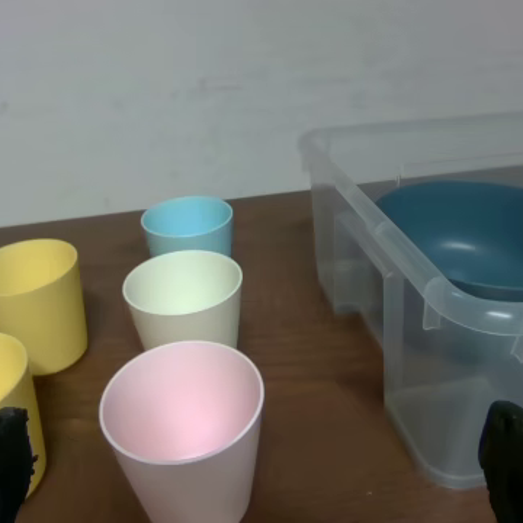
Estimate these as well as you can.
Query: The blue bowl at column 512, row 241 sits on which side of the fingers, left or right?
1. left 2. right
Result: 2. right
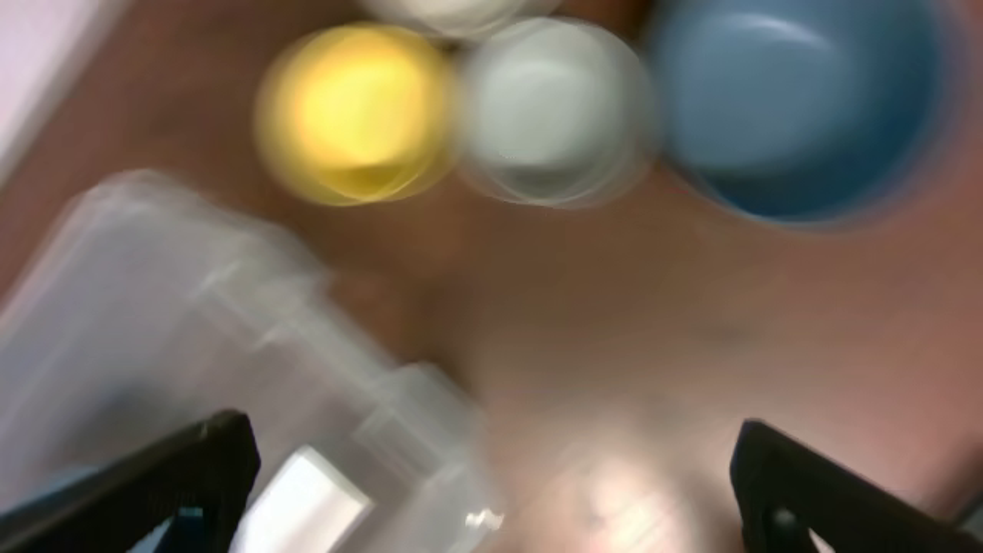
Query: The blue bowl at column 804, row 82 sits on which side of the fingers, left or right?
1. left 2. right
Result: 2. right
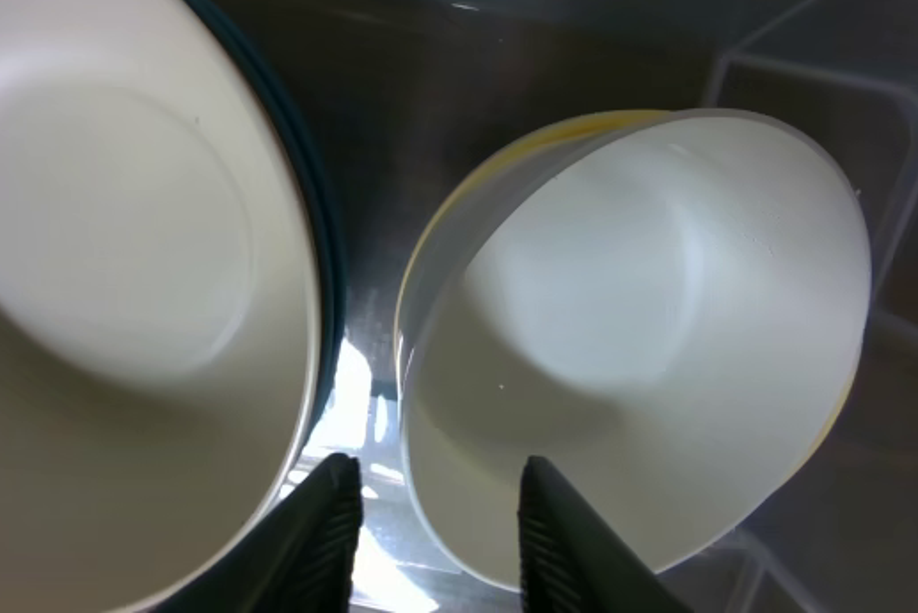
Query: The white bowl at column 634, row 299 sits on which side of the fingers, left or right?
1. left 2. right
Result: 2. right
